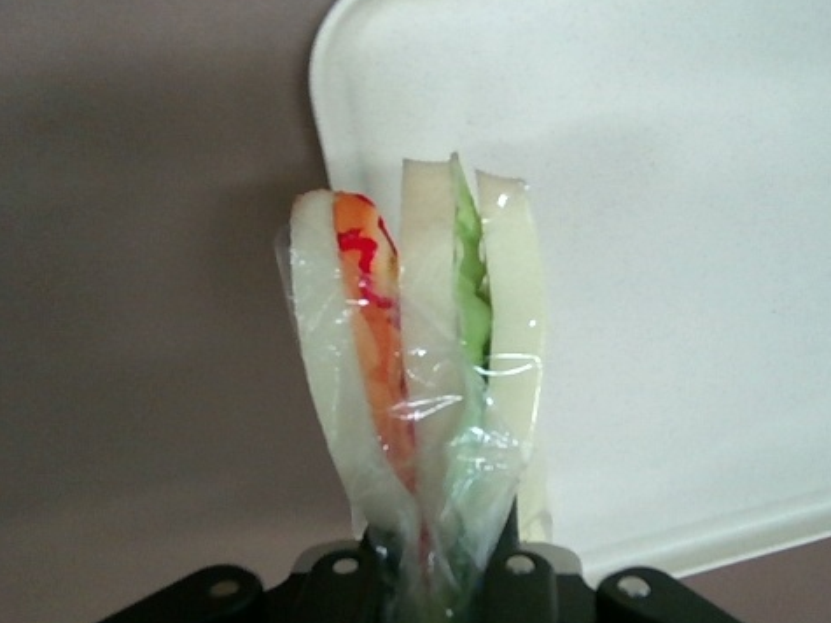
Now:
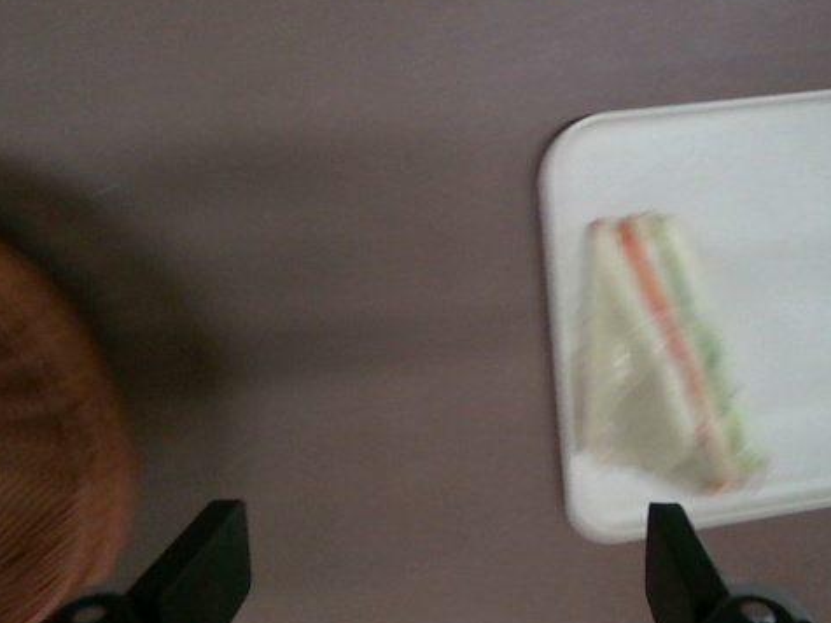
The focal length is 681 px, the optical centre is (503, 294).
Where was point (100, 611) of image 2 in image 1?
on the gripper
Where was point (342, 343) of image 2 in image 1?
[2, 389]
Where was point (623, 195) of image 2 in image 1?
[458, 114]
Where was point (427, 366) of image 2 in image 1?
[164, 412]
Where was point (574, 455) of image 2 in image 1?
hidden
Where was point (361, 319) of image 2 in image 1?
[28, 348]
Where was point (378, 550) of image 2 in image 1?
out of view
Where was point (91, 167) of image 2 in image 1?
out of view
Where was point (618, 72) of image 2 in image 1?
out of view
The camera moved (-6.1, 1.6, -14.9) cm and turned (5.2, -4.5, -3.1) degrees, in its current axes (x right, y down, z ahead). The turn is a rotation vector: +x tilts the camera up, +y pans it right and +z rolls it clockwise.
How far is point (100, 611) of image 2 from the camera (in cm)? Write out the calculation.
In image 1: it moves with the camera, so can't triangulate
Estimated depth ≈ 10.4 cm
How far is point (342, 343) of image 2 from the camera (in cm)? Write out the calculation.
In image 1: (2, 389)
Lens distortion: small
Without the rotation = (2, 389) rotated by (-5.2, 4.5, 3.1) degrees = (68, 421)
Parallax in x = 68 - 342 = -274 px
Pixels from centre = 68 - 503 = -435 px
Depth = (focal length × move right - pixels from centre × move ahead) / parallax = (681 × (-6.1) - (-435) × (-14.9)) / (-274) = (-4154.1 - 6481.5) / (-274) = -10635.6 / (-274) = 38.8 cm
